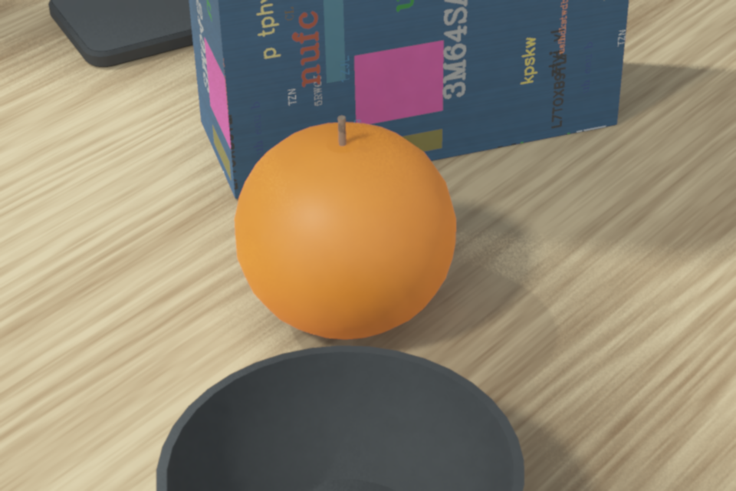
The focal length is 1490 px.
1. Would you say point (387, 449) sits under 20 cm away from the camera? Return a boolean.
false
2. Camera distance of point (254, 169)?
49.9 cm
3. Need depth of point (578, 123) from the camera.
61.6 cm
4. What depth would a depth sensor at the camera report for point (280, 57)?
55.4 cm
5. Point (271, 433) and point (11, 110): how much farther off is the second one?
18.8 cm
